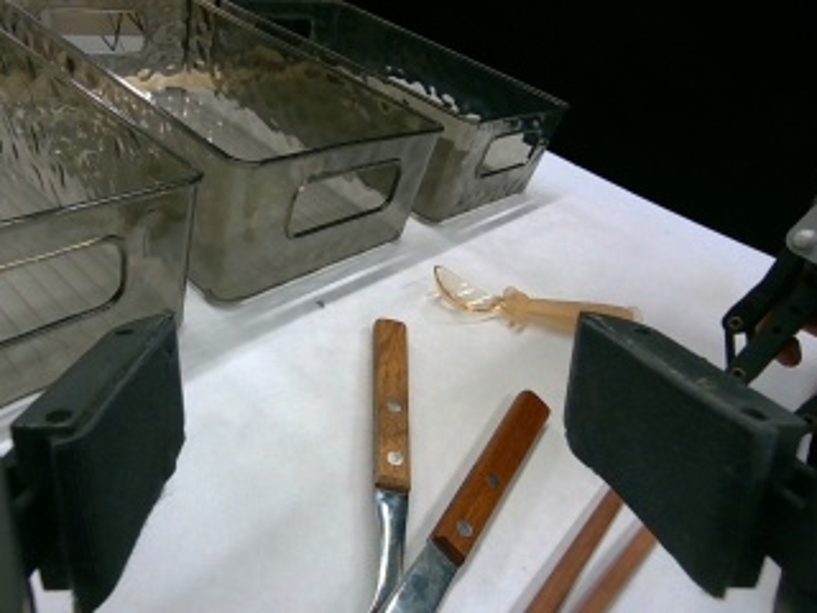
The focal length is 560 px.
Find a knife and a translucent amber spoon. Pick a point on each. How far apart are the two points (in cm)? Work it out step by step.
Knife: pixel (427, 578), depth ≈ 17.7 cm
Translucent amber spoon: pixel (524, 310), depth ≈ 31.5 cm
Difference in the image plane ≈ 11.6 cm
Depth difference = 31.5 - 17.7 = 13.8 cm
Straight-line distance = √(difference in the image plane² + depth difference²) = √(11.6² + 13.8²) = 18.0 cm
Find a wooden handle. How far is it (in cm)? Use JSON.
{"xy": [496, 468], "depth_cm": 21.4}
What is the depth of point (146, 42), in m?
0.44
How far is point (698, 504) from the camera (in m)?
0.07
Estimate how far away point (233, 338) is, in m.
0.25
